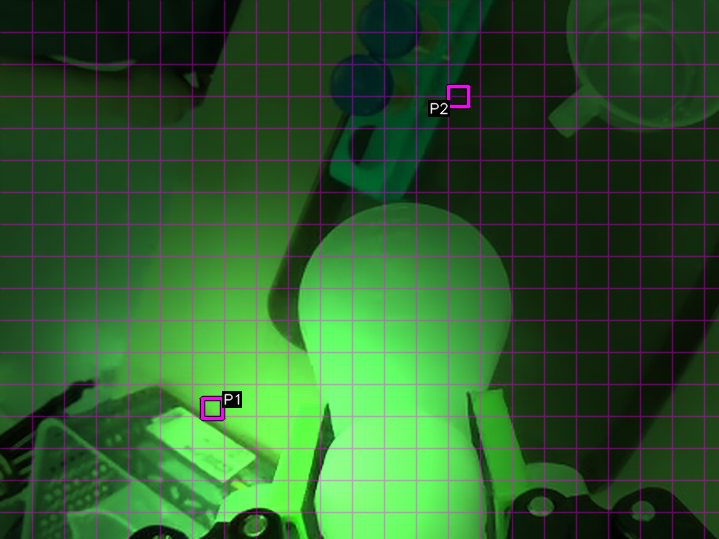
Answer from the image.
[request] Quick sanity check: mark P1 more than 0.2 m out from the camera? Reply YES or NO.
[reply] YES
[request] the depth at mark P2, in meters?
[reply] It's roughly 0.423 m from the lens.
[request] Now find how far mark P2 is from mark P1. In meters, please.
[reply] About 0.336 m apart.
